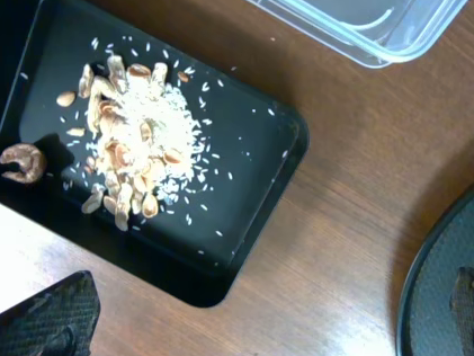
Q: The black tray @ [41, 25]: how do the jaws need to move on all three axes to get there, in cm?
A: Left: 20.2 cm, up: 4.0 cm, forward: 25.6 cm
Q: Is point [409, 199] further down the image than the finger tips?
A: No
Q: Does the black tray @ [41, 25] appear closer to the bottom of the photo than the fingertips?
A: No
